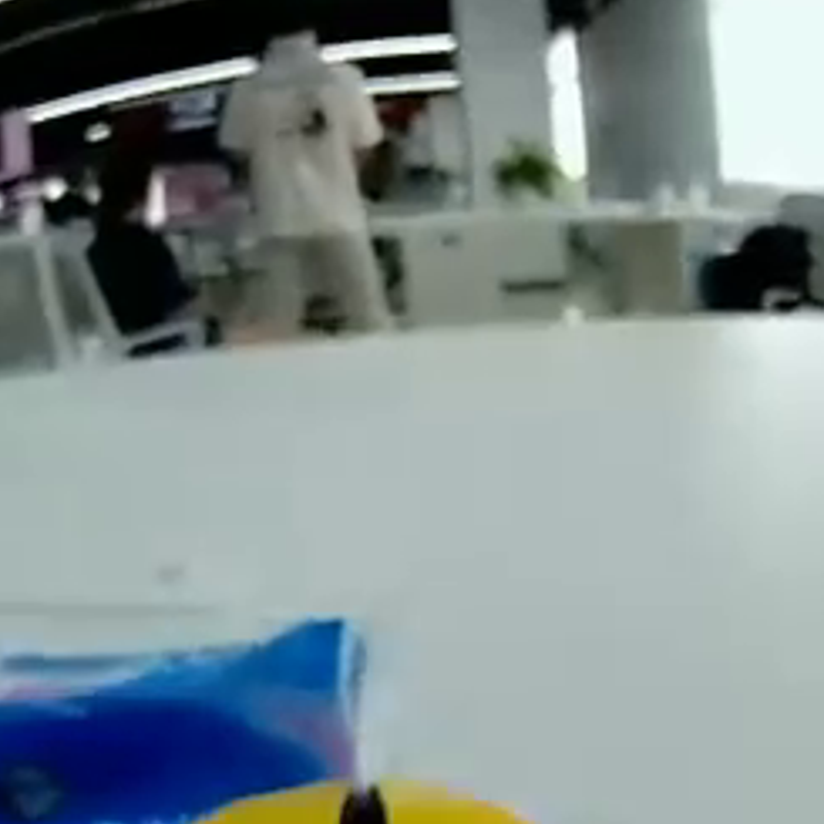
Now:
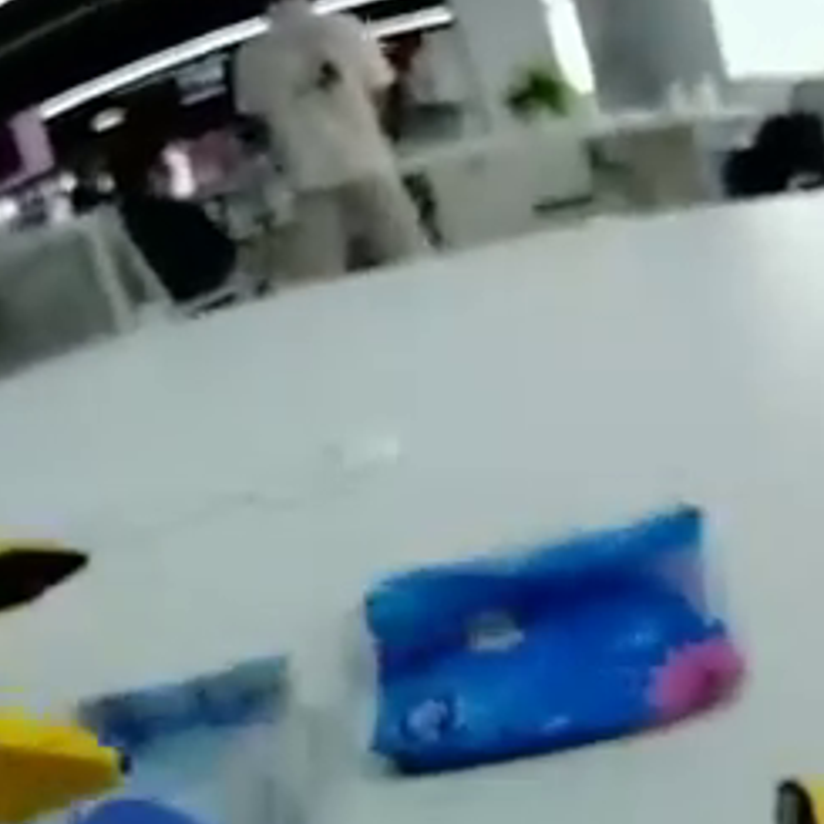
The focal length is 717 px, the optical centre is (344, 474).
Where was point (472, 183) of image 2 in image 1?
[444, 254]
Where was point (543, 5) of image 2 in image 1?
[549, 85]
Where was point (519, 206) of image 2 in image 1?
[488, 284]
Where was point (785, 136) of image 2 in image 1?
[768, 248]
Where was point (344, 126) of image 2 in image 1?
[323, 178]
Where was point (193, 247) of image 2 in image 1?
[149, 278]
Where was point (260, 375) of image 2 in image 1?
[148, 442]
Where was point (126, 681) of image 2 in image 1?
out of view
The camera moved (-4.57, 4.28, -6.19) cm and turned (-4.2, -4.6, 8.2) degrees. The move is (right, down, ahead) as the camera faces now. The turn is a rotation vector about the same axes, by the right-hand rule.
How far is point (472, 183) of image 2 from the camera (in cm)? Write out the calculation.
Same point in image 1: (444, 254)
Lens distortion: too large to triangulate
Depth ≈ 276.2 cm
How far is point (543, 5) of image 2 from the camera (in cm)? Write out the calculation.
Same point in image 1: (549, 85)
Lens distortion: too large to triangulate
Depth ≈ 436.5 cm
